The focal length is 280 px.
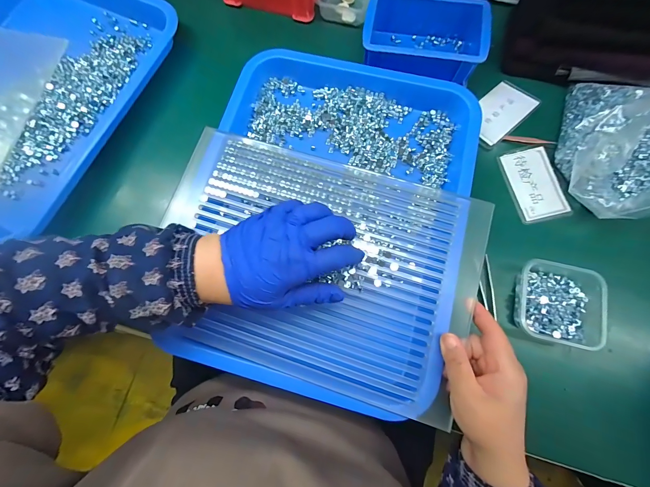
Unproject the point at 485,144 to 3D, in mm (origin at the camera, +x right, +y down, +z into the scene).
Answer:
(205, -127, 364)

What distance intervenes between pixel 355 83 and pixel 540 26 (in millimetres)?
216

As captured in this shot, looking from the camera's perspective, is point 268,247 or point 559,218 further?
point 559,218

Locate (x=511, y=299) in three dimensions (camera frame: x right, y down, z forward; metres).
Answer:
(0.209, 0.063, 0.319)

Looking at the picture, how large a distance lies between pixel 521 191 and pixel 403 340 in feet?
0.759

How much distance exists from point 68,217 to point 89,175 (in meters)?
0.059

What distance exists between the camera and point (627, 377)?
29.4 cm

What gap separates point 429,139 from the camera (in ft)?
1.190

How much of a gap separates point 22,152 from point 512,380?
0.605 m

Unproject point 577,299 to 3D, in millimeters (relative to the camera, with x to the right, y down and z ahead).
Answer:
(269, 59, 303)

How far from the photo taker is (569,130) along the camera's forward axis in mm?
342

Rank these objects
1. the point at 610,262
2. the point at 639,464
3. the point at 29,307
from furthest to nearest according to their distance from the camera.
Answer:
the point at 610,262 > the point at 639,464 > the point at 29,307

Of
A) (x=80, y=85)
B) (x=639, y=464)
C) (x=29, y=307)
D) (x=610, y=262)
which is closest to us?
(x=29, y=307)

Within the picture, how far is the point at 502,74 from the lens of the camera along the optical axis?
0.389 meters

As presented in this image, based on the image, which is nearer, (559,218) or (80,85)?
(559,218)

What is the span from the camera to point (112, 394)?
103.3 cm

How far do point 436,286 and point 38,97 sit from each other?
0.549 metres

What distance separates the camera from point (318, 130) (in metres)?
0.372

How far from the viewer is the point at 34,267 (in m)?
0.196

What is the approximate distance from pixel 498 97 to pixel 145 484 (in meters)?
0.531

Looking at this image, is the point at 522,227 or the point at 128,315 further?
the point at 522,227

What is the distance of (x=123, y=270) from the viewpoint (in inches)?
8.07

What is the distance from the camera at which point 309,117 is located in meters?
0.372
